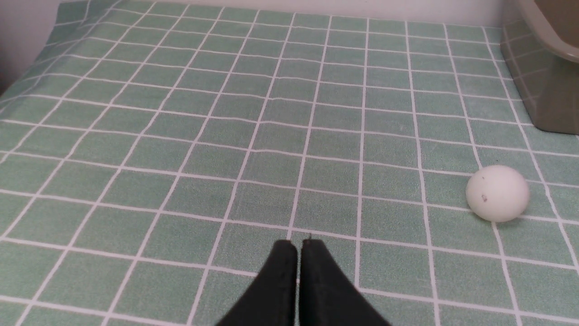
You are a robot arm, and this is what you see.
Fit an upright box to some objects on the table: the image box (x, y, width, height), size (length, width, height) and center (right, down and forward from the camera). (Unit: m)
- white ball: [466, 165, 64, 57]; [0.036, 0.029, 0.035]; [0.145, 0.025, 0.290] m

